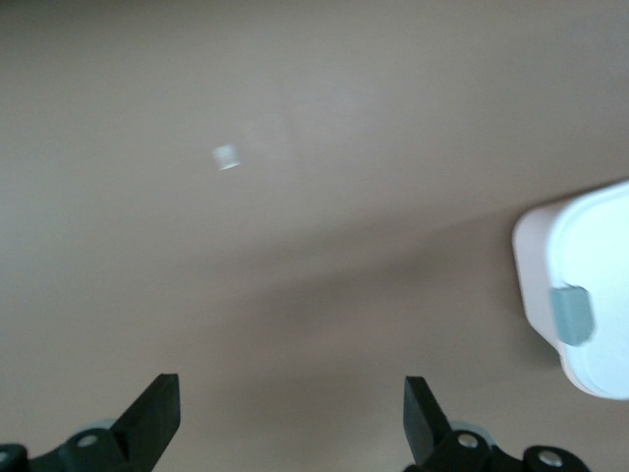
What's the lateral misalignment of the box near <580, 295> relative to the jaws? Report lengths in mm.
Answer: 283 millimetres right.
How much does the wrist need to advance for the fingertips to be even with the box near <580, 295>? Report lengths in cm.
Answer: 22.8 centimetres.
